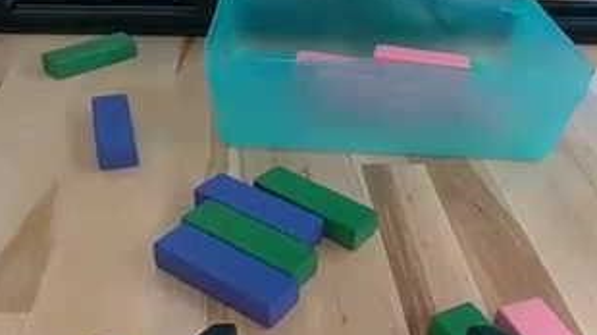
**Question:** How wide do my fingers need to spread to hold the purple block located at (239, 280), in centimeters?
**Answer:** approx. 2.7 centimeters

**Question:** What is the true 3D distance from the purple block located at (239, 280) to the green block located at (349, 220), in centimeters?
**Answer:** approx. 7.8 centimeters

